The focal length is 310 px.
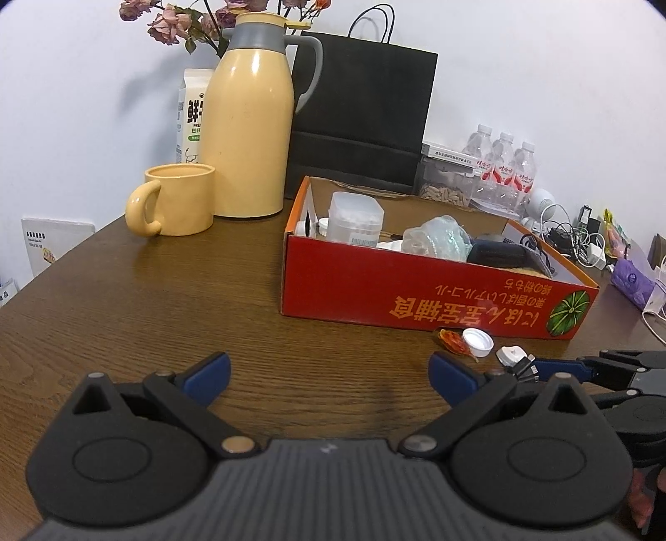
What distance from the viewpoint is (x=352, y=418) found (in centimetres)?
17.0

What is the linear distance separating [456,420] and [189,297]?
0.777 feet

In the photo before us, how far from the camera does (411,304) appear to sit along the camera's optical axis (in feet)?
0.78

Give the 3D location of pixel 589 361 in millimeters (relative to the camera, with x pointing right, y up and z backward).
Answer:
(191, -62, -164)

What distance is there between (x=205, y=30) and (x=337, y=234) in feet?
1.52

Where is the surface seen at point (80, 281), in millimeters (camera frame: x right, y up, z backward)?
(-248, -4, -235)

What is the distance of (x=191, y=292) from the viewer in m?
0.26

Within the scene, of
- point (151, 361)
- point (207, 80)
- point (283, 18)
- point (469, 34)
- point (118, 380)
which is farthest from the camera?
point (469, 34)

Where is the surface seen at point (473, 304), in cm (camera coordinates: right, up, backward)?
(11.9, -2.2, -24.0)

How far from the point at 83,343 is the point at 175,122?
1.970ft

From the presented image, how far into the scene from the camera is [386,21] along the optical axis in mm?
482

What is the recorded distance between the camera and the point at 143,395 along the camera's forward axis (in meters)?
0.08

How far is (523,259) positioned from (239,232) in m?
0.33

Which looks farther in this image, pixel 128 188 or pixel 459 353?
pixel 128 188

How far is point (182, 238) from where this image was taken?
34.5 centimetres

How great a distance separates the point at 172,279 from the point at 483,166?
24.32 inches

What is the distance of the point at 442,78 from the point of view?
1.768 feet

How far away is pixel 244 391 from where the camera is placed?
0.17 metres

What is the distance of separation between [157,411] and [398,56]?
0.58 metres

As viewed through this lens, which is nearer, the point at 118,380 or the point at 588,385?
the point at 118,380

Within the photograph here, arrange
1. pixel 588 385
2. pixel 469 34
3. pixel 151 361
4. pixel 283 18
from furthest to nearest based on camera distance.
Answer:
pixel 469 34 → pixel 283 18 → pixel 588 385 → pixel 151 361

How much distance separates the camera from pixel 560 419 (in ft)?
0.18

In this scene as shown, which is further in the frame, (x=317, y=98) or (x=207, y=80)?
(x=317, y=98)
